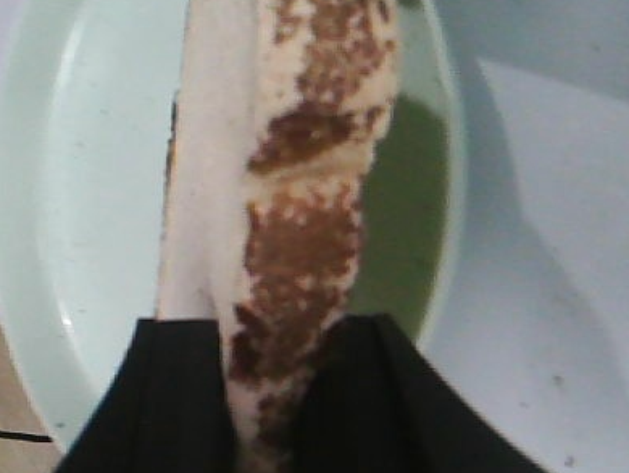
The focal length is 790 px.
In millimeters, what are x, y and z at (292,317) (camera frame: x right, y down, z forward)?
(-3, 10, 105)

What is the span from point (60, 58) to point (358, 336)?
0.189 meters

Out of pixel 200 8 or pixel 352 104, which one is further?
pixel 200 8

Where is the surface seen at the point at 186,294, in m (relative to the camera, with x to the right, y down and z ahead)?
(-0.023, 0.010, 0.141)

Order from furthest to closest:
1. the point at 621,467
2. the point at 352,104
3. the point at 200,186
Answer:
1. the point at 621,467
2. the point at 200,186
3. the point at 352,104

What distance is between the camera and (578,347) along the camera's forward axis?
0.163m

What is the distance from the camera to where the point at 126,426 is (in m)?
0.100

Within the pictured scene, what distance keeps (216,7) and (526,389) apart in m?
0.100

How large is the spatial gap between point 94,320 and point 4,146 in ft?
0.242

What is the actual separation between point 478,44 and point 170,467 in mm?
117

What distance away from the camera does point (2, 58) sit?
0.307 m

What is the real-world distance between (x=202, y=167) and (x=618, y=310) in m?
0.084

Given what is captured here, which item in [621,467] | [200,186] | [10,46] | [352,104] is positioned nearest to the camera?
[352,104]

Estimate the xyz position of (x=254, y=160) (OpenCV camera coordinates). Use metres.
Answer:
(-0.008, -0.010, 0.100)

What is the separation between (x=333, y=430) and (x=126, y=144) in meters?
0.162

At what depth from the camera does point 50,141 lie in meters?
0.271

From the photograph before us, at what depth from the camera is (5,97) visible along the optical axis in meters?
0.272

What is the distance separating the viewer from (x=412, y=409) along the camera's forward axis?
103 millimetres

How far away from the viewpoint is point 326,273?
10.4 centimetres

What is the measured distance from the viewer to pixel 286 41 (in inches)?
3.76

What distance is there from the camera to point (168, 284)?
15.5 centimetres

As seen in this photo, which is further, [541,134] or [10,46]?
[10,46]

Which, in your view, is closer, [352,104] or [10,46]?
[352,104]
